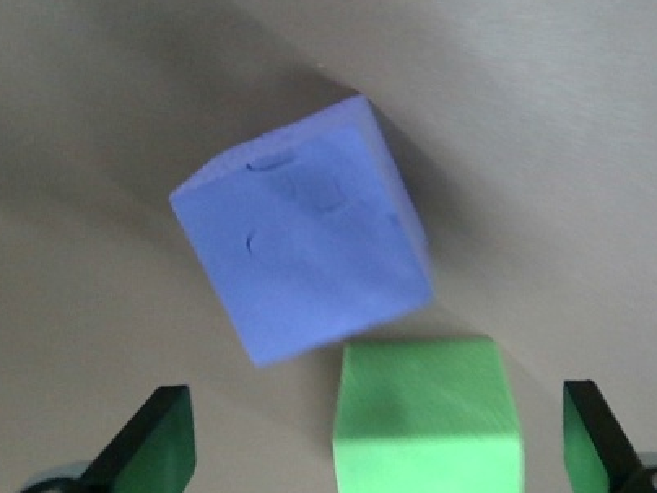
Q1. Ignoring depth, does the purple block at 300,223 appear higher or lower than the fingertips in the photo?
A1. Higher.

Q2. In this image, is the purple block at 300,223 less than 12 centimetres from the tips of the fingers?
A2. Yes.

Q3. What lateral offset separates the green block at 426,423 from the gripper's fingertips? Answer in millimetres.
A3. 13 millimetres to the right.

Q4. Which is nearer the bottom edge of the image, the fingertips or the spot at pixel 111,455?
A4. The spot at pixel 111,455.

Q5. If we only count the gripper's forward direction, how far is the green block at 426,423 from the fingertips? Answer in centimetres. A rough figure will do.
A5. Approx. 3 centimetres.

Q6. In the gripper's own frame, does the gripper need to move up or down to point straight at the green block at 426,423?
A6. Down.

